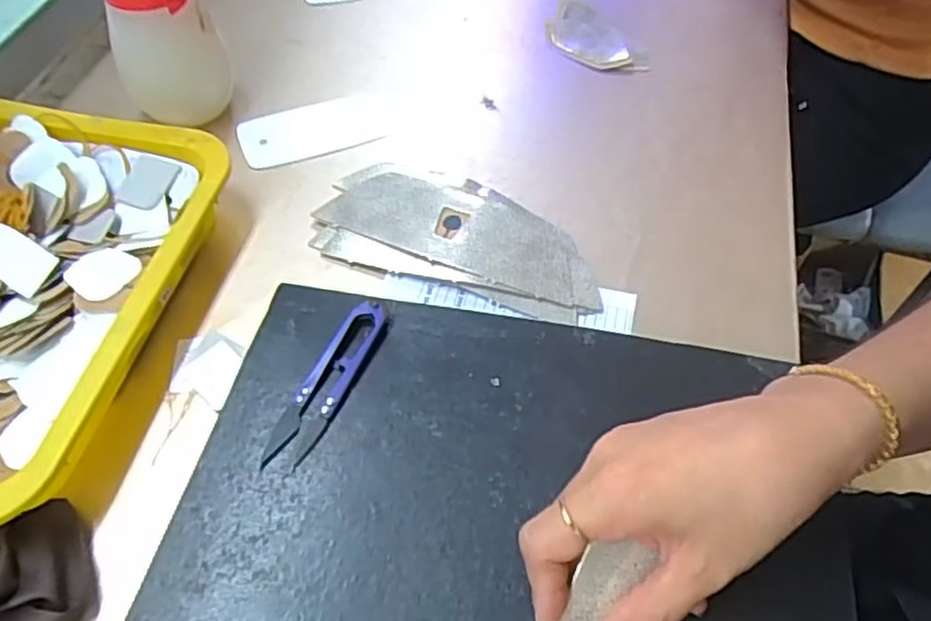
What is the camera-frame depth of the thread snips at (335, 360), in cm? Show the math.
Edges: (370, 301), (262, 470)
True size parallel to the image plane ≈ 10.2 cm
Apparent size = sqrt((370 - 262)^2 + (470 - 301)^2) = 201 px
Focal length ≈ 700 px
Depth = focal length * true size / apparent size = 700 * 10.2 / 201 = 35.5 cm
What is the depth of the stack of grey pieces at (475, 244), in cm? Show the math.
Edges: (311, 216), (602, 304)
True size parallel to the image plane ≈ 19.3 cm
Apparent size = sqrt((602 - 311)^2 + (304 - 216)^2) = 304 px
Depth = focal length * true size / apparent size = 700 * 19.3 / 304 = 44.4 cm
